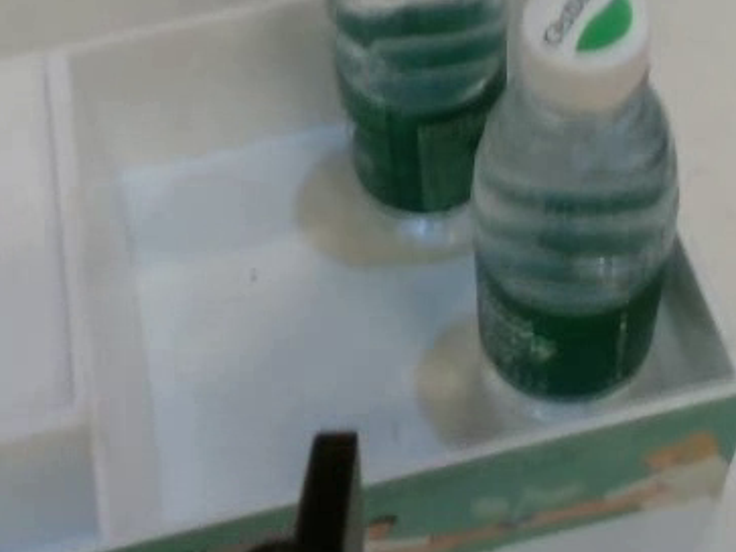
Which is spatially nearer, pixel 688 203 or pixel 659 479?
pixel 659 479

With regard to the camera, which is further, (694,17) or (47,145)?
(694,17)

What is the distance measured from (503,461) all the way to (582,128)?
4.37 inches

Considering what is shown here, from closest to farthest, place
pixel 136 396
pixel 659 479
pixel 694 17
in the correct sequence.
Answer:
pixel 659 479 → pixel 136 396 → pixel 694 17

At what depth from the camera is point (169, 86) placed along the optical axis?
487 millimetres

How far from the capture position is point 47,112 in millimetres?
449

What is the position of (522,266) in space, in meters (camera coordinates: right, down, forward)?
(0.044, -0.003, 0.350)

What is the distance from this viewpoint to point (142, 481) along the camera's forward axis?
421mm

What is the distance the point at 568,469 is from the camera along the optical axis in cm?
38.2

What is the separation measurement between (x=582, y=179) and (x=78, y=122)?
0.215m

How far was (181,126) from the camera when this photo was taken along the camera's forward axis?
50.7cm

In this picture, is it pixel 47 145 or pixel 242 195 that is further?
pixel 242 195

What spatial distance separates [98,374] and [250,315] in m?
0.100

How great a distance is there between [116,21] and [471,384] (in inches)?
10.00

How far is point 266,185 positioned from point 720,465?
218 millimetres

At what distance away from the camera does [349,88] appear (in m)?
0.413

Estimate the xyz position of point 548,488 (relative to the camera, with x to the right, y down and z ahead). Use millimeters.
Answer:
(57, 68, 391)

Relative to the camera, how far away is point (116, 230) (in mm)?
481

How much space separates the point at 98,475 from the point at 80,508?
4.2 centimetres

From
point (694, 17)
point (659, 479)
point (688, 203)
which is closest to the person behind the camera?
point (659, 479)

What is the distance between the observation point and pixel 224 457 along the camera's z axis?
0.453m

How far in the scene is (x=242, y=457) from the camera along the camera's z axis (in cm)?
45.2

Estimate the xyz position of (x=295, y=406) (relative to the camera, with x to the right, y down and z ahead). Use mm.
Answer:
(-27, 49, 460)
